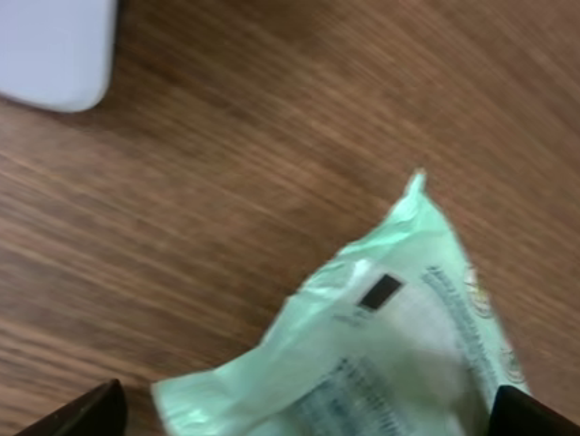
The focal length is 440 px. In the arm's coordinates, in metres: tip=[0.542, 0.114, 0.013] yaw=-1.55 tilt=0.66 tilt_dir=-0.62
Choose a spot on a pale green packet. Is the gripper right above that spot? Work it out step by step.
Pale green packet: pixel (379, 367)
Spot straight below the gripper: (306, 405)
Offset right in the image ≈ 0.013 m
Offset up in the image ≈ 0.009 m
Image right, in the arm's axes = (cos(yaw), sin(yaw)) = (cos(-1.55), sin(-1.55)) = (0.021, -1.000)
Image up, in the arm's axes = (-sin(yaw), cos(yaw)) = (1.000, 0.021)
Move = offset right · image right + offset up · image up = 0.013 · (0.021, -1.000) + 0.009 · (1.000, 0.021) = (0.009, -0.013) m
Goal = tip + move = (0.542, 0.114) + (0.009, -0.013) = (0.551, 0.101) m
Distance to move = √(0.009² + (-0.013)²) = 0.016 m
Lined up (within 0.02 m)? 0.016 < 0.02, so yes
